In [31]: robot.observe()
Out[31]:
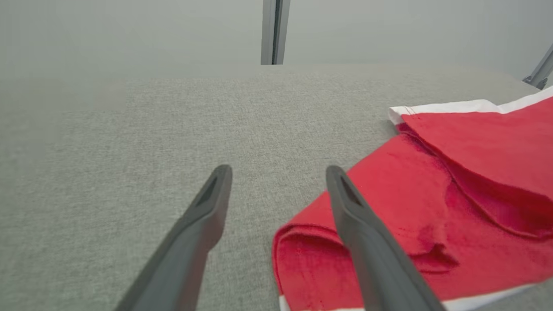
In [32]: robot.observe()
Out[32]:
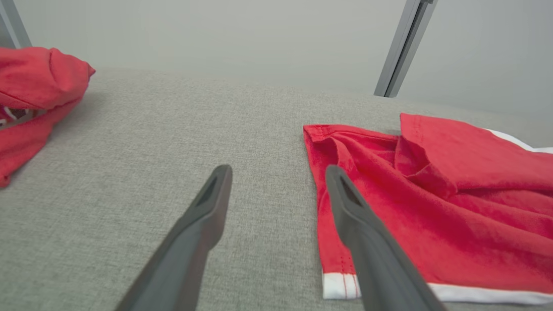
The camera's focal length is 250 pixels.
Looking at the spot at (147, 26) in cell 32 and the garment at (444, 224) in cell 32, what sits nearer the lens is the garment at (444, 224) in cell 32.
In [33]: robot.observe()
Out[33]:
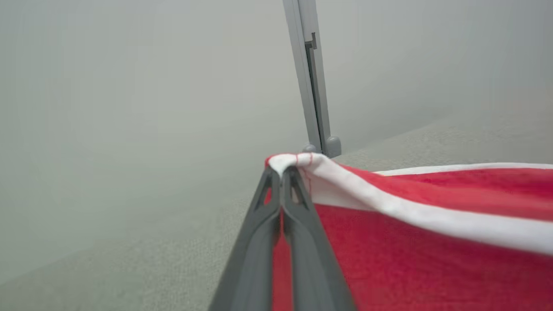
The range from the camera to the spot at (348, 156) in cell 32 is 20.0 cm.
